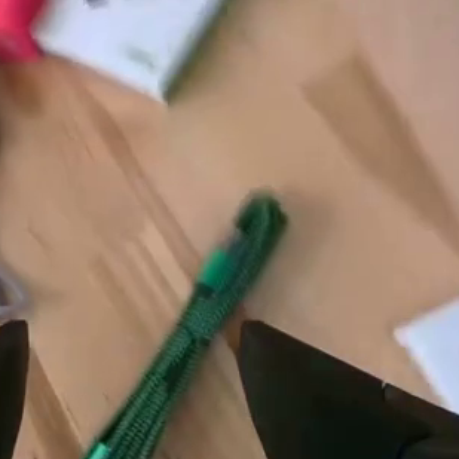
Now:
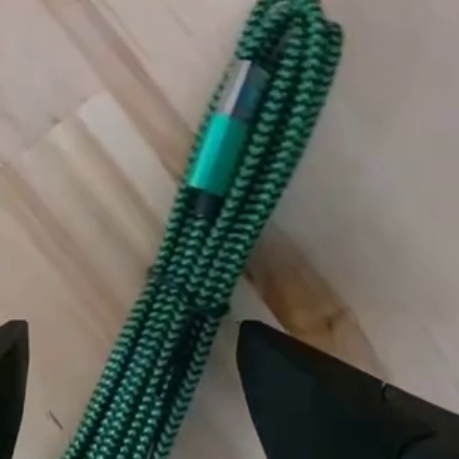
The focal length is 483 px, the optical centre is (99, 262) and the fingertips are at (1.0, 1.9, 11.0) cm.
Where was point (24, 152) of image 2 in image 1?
[108, 252]
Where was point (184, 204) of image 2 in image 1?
[195, 290]
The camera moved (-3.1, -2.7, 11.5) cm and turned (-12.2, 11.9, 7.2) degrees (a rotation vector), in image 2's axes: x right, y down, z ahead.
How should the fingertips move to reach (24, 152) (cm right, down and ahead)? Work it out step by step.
Match in image 1: (108, 252)
Lens distortion: small
Corrected for the turn = (108, 252) rotated by (12.2, -11.9, -7.2) degrees = (-3, 151)
Disparity in x = -3 - 24 = -27 px
Pixels from centre = -3 - 99 = -102 px
Depth = (focal length · move right - pixels from centre · move ahead) / disparity = (483 · (-3.1) - (-102) · 11.5) / (-27) = (-1497.3 - (-1173)) / (-27) = -324.3 / (-27) = 12.0 cm
Right of the camera = (x - centre x) · depth / focal length = (24 - 99) · 12.0 / 483 = -1.9 cm
Down from the camera = (y - centre y) · depth / focal length = (152 - 262) · 12.0 / 483 = -2.7 cm
Offset = (right, down, depth) - fingertips = (-1.9, -2.7, 12.0) - (1.0, 1.9, 11.0) = (-2.9, -4.6, 1.0) cm
Would closing now pinch that exact spot? no
